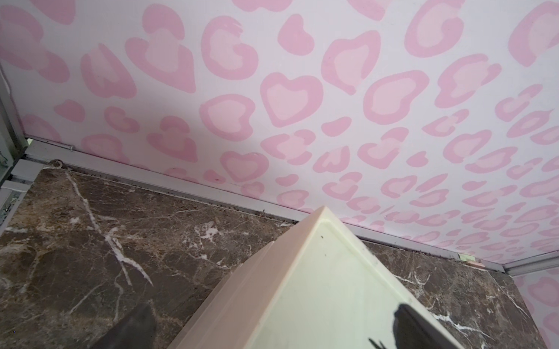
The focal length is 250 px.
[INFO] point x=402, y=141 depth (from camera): 349 mm
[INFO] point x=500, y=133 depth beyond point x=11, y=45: 124 mm
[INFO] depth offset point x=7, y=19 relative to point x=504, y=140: -151 mm
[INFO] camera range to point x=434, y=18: 230 mm
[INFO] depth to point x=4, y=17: 208 mm
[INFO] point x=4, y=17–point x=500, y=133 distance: 560 mm
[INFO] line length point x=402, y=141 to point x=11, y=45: 442 mm
